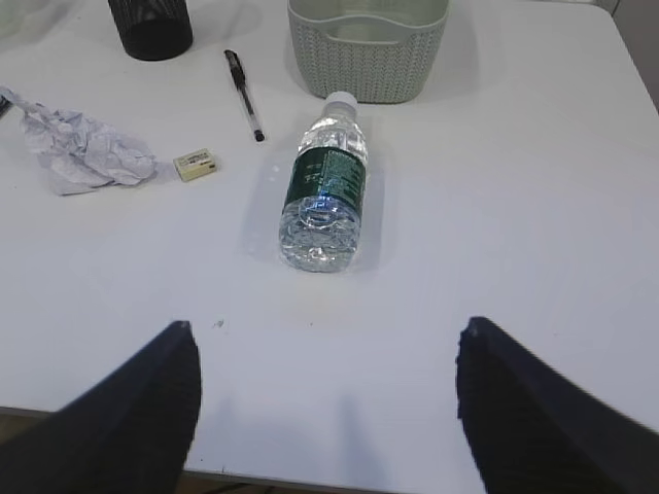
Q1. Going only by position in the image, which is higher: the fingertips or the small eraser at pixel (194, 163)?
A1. In the image, the small eraser at pixel (194, 163) appears higher than the fingertips.

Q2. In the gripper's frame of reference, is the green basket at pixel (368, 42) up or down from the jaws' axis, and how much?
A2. The up/down move of the end effector in its own frame that lines it up with the green basket at pixel (368, 42) is 3.7 centimetres up.

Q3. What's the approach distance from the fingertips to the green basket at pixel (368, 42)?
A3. The green basket at pixel (368, 42) is 38.0 centimetres ahead.

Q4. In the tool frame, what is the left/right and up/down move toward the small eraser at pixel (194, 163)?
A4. To line the gripper up with the small eraser at pixel (194, 163) in its own frame, it should move 11.2 centimetres to the left and 6.0 centimetres down.

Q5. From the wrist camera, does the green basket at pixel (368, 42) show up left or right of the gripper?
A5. Pretty sure it's right.

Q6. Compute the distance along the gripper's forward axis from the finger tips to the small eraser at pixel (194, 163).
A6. Around 33.8 centimetres forward.

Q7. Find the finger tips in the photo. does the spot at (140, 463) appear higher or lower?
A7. In the photo, the spot at (140, 463) appears lower than the finger tips.

